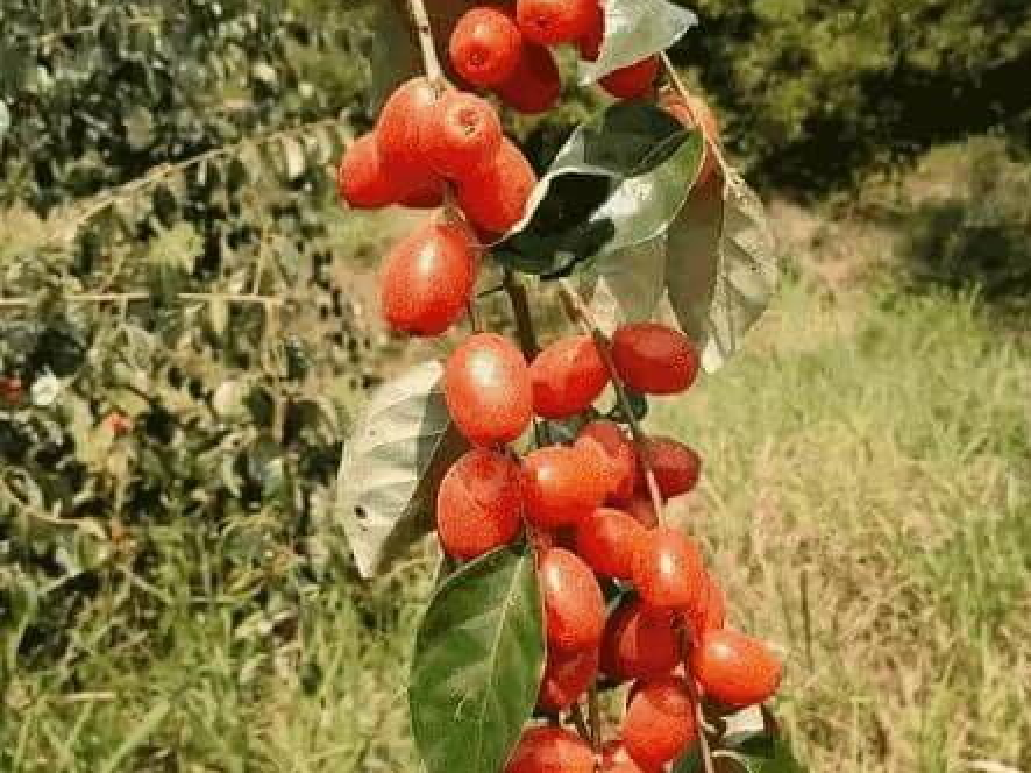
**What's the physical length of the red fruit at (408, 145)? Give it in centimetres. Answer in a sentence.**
In the real world, the longest dimension of the red fruit at (408, 145) is about 3.0cm.

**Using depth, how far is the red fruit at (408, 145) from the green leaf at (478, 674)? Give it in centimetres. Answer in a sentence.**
The vector from the red fruit at (408, 145) to the green leaf at (478, 674) has a length of 13.1cm.

